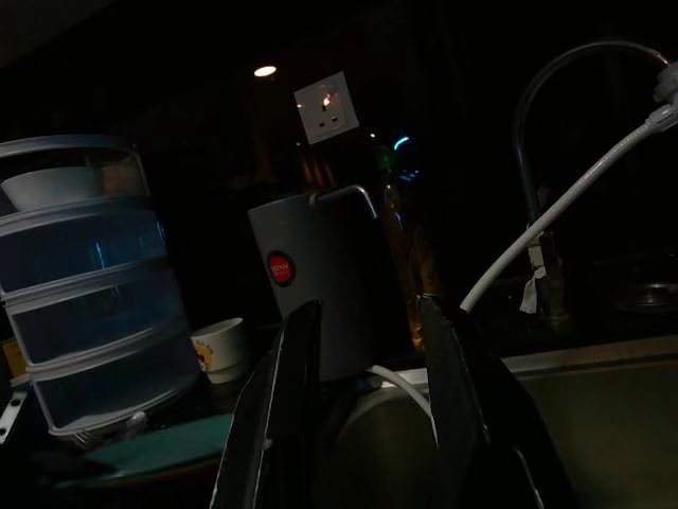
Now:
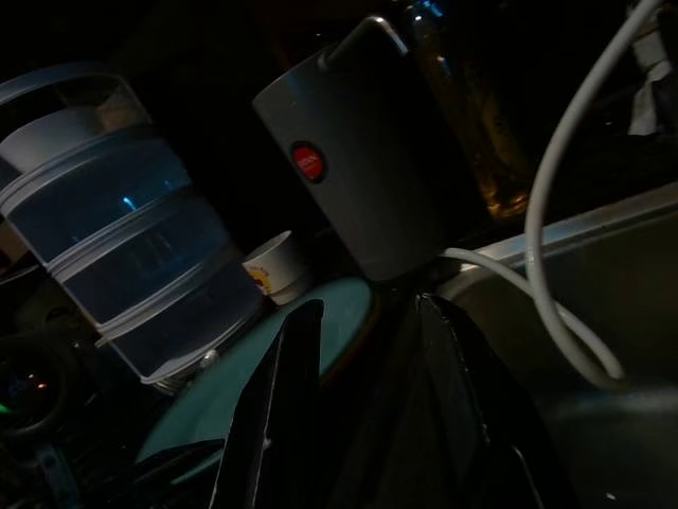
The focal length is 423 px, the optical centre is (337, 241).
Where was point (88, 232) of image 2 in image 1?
[58, 276]
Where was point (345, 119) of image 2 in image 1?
[319, 244]
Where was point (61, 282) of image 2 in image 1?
[11, 314]
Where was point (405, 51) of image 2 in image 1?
[375, 216]
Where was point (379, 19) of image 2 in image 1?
[362, 190]
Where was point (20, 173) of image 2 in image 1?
[17, 210]
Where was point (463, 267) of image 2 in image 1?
[384, 384]
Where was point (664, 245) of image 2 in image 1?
[533, 399]
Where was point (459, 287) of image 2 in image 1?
[377, 401]
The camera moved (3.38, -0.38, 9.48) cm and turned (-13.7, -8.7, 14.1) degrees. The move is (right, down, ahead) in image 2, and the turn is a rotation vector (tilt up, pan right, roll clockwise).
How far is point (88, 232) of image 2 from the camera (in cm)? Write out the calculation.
Match in image 1: (58, 276)
Lens distortion: small
With the camera's turn undone = (58, 276) rotated by (13.7, 8.7, -14.1) degrees = (147, 230)
Disparity in x = 147 - 88 = 59 px
Pixels from centre = 147 - 337 = -190 px
Depth = (focal length × move right - pixels from centre × move ahead) / disparity = (423 × 3.38 - (-190) × 9.48) / 59 = (1429.74 - (-1801.2)) / 59 = 3230.94 / 59 = 54.8 cm
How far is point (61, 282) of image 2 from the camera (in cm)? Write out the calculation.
Match in image 1: (11, 314)
Lens distortion: small
With the camera's turn undone = (11, 314) rotated by (13.7, 8.7, -14.1) degrees = (123, 272)
Disparity in x = 123 - 61 = 62 px
Pixels from centre = 123 - 337 = -214 px
Depth = (focal length × move right - pixels from centre × move ahead) / disparity = (423 × 3.38 - (-214) × 9.48) / 62 = (1429.74 - (-2028.72)) / 62 = 3458.46 / 62 = 55.8 cm
